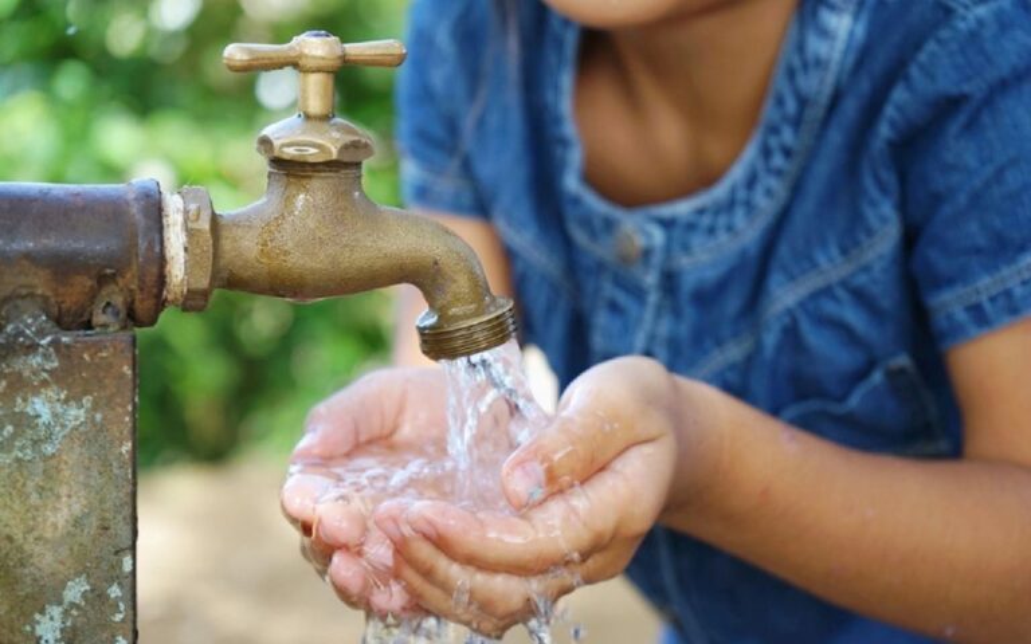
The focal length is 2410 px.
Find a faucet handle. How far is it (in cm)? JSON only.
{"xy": [313, 63], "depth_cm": 73.5}
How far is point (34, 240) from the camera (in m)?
0.704
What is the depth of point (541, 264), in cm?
106.8
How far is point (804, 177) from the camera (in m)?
0.976
